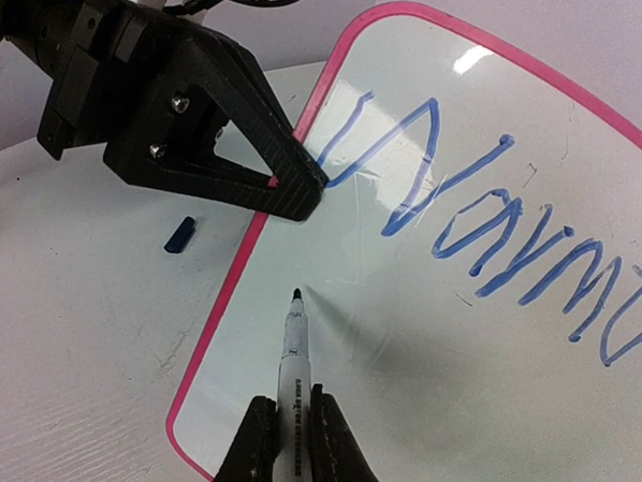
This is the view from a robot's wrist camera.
You point straight at the whiteboard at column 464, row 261 after moving 0.060 m to the right and 0.022 m up.
The white marker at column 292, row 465 sits 0.021 m from the gripper's fingertips.
Relative to the camera, the whiteboard sits at a depth of 0.121 m.
